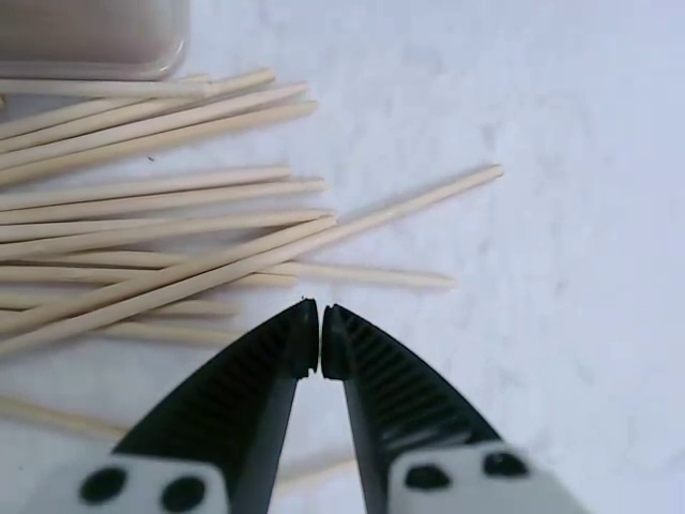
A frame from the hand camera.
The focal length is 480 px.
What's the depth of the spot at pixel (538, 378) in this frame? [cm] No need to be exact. The camera is 19 cm from the spot at pixel (538, 378).
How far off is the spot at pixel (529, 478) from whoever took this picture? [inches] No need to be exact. About 3 in from the camera.
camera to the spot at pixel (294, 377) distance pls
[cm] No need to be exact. Depth: 12 cm.
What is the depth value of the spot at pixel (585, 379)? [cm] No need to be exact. Somewhere near 19 cm.
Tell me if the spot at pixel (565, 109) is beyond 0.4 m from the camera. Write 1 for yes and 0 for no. 0
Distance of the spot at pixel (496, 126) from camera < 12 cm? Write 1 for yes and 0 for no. 0
